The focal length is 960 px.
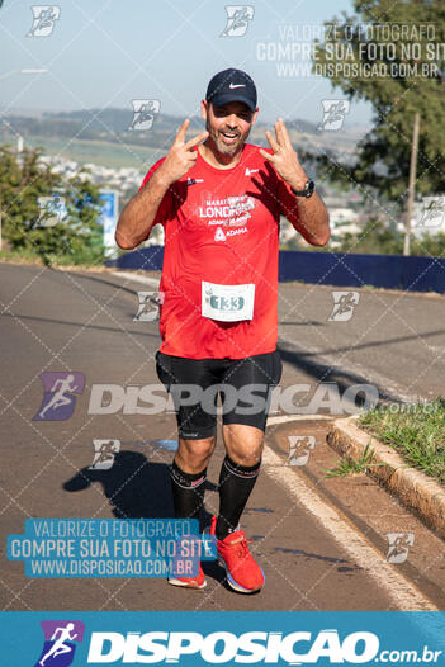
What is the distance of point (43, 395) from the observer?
832 centimetres

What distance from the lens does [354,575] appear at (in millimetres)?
4286

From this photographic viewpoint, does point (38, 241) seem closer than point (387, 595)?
No

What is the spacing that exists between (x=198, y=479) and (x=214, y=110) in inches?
64.2

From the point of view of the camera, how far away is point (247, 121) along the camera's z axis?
3.99 meters

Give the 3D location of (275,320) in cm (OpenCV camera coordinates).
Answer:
(23, -6, 421)

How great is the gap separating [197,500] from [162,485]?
4.54 feet

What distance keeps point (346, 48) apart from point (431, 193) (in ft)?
30.9

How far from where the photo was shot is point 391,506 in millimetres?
5387

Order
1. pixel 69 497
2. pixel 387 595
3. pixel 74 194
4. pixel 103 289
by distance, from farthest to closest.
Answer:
1. pixel 74 194
2. pixel 103 289
3. pixel 69 497
4. pixel 387 595

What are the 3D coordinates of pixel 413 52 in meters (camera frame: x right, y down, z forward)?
(9.56, -14.02, 47.64)

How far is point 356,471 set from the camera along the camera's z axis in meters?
6.02

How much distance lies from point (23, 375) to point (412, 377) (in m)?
3.91

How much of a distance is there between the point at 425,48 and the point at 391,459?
46.6 metres

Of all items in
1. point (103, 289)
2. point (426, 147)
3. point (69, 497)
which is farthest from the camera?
point (426, 147)

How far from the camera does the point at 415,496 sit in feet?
17.3

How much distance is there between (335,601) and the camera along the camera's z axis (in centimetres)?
398

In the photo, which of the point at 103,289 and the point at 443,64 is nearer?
the point at 103,289

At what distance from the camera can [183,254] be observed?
13.4 feet

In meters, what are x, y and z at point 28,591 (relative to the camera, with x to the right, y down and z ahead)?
(-0.82, 1.08, 4.04)

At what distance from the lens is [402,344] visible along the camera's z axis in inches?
490

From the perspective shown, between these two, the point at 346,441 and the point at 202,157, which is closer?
the point at 202,157

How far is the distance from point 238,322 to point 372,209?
5509 cm
